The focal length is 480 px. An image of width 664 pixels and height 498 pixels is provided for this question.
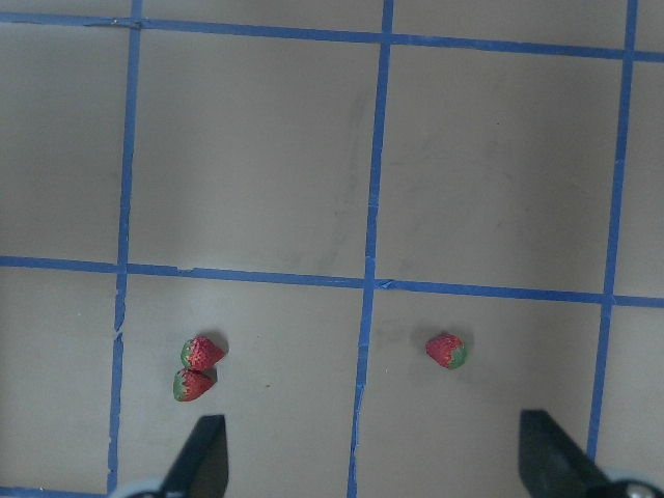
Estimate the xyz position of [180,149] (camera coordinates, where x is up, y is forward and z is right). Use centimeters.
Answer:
(9.8, 46.7, -14.9)

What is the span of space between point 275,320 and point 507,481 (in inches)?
11.21

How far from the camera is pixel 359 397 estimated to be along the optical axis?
0.479 m

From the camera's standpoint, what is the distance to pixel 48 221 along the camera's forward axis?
471mm

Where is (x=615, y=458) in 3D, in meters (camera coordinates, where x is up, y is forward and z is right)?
(-0.208, 0.481, 0.283)

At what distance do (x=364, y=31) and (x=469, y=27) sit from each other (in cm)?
10.0

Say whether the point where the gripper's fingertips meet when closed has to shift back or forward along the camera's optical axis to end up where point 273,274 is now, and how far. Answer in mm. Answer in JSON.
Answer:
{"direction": "forward", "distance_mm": 313}

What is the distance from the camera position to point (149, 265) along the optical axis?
0.473m

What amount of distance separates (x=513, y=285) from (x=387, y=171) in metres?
0.166

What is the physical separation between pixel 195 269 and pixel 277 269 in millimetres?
81

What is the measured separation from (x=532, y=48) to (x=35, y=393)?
0.593 m

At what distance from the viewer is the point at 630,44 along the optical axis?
458 millimetres

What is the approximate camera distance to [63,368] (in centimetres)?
47.9

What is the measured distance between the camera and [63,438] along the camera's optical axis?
0.482 m

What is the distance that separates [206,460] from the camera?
12.4 cm

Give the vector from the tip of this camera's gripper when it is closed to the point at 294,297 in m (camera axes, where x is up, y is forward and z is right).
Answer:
(0.012, 0.314, -0.051)

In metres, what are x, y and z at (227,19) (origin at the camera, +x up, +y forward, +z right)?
(0.221, 0.460, -0.101)

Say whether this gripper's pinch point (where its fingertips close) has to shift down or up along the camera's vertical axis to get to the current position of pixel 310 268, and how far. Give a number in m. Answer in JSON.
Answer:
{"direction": "up", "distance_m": 0.041}

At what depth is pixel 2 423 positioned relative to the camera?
0.481 meters

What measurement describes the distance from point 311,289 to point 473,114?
231mm

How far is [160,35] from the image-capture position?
46.1 cm

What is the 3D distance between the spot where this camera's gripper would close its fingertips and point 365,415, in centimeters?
33.8
